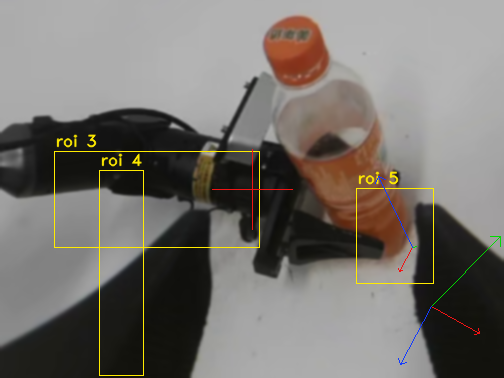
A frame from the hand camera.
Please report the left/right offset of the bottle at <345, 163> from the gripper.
2.0 centimeters right, roughly.

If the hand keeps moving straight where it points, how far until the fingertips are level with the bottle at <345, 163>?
That'd be 13.9 centimeters.

